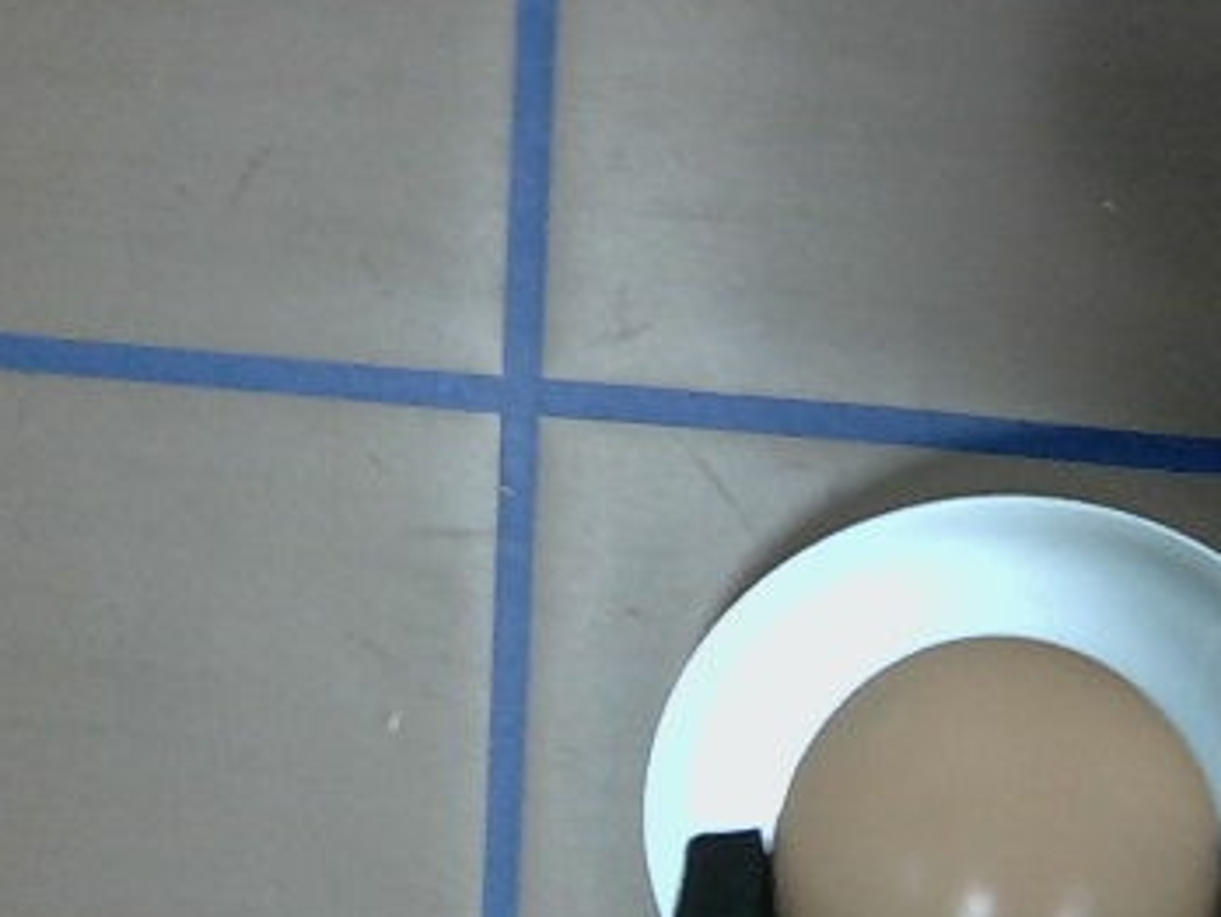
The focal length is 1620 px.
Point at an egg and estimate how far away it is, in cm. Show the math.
Pixel: (1002, 880)
Opposite edges: (774, 887), (1219, 887)
Size in the image = 1219 - 774 = 445 px
Actual size ≈ 3.9 cm
Depth = focal length · actual size / size in the image = 1620 · 3.9 / 445 = 14.2 cm
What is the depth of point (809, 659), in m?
0.413
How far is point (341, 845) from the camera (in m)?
0.444
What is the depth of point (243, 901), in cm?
45.1
